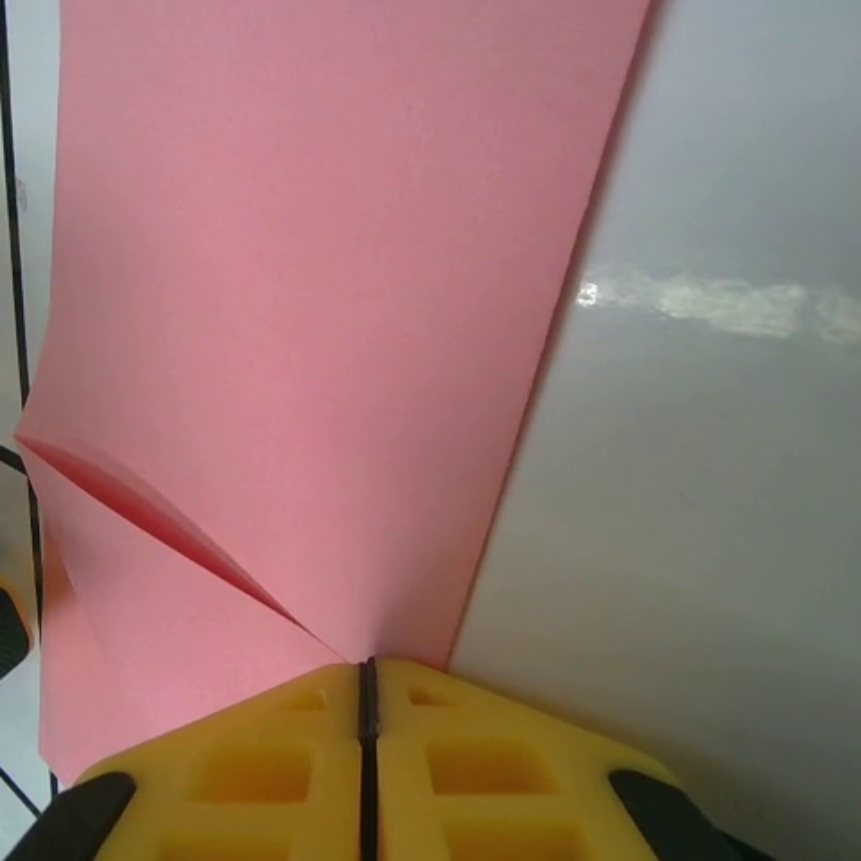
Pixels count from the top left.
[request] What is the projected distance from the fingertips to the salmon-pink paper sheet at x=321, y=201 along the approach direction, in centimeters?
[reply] 2.2 centimeters from the fingertips.
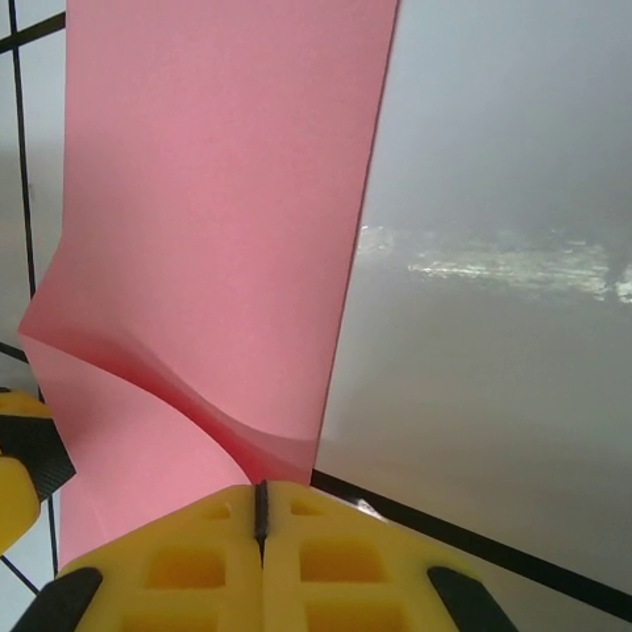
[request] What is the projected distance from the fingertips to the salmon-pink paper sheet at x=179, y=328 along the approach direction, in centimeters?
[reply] 4.2 centimeters from the fingertips.
